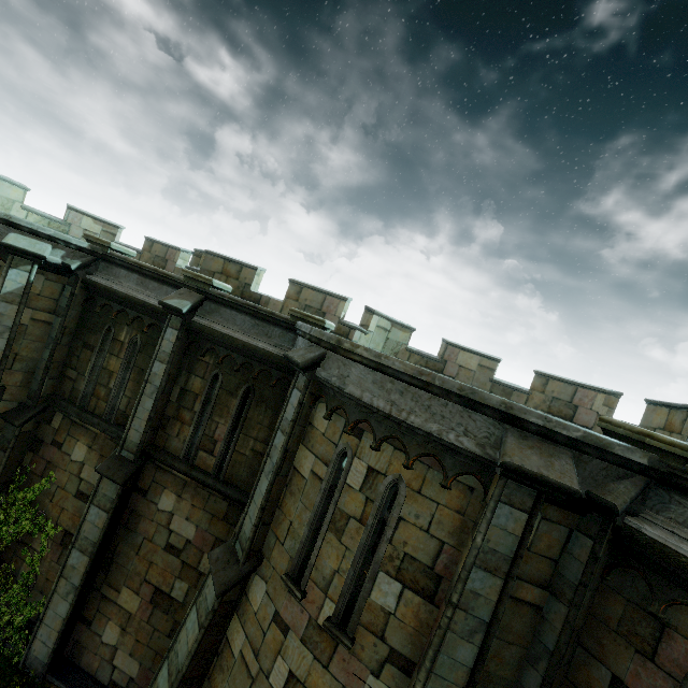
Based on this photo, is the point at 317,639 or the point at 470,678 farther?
the point at 317,639

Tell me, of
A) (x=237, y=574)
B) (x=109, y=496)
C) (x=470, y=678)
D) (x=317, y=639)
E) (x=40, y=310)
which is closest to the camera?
(x=470, y=678)

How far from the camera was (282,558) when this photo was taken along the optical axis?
6.21 meters

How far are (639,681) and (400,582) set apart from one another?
9.40 ft

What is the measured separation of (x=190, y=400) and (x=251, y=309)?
2973 mm

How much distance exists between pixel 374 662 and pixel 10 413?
35.9ft

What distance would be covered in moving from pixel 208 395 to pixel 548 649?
815 cm

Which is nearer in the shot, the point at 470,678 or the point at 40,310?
the point at 470,678

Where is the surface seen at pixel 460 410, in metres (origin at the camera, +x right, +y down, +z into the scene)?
(1.61, 0.91, 4.74)

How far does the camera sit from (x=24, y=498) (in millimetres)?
9547

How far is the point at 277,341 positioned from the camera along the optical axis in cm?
856

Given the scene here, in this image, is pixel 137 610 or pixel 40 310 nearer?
pixel 137 610

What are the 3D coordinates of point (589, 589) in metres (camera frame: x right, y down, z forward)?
(3.15, 3.15, 4.41)

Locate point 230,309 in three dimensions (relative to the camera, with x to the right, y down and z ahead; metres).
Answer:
(-2.93, -0.90, 8.90)

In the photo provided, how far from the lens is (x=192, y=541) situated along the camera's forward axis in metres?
8.66

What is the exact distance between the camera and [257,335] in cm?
866

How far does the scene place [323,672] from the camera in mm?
5262

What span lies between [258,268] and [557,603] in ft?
39.2

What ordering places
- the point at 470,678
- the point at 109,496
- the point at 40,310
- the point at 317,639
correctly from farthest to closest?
1. the point at 40,310
2. the point at 109,496
3. the point at 317,639
4. the point at 470,678

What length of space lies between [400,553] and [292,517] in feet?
7.05

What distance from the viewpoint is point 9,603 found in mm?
9312

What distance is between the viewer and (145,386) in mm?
8922

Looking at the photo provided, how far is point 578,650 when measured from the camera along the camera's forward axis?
179 inches
